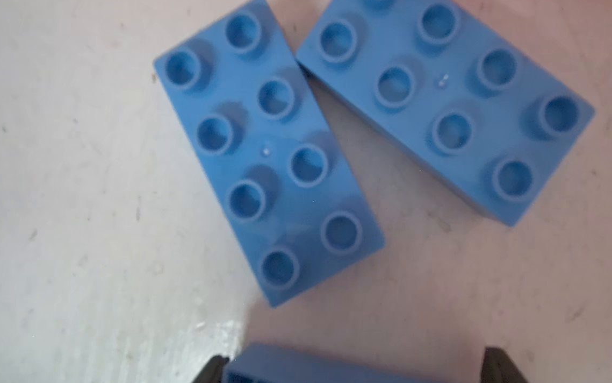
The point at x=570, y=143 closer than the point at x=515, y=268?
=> yes
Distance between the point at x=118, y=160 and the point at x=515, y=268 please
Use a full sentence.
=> The distance from the point at x=118, y=160 to the point at x=515, y=268 is 4.7 inches.
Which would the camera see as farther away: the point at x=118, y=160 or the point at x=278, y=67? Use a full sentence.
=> Of the point at x=118, y=160 and the point at x=278, y=67, the one farther from the camera is the point at x=118, y=160.
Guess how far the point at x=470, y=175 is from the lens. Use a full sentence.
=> The distance between the lens and the point at x=470, y=175 is 3.1 inches.
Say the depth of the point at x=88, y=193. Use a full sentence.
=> The camera sees the point at x=88, y=193 at a depth of 4.6 inches.
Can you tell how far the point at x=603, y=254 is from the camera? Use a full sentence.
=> From the lens, the point at x=603, y=254 is about 3.6 inches away.
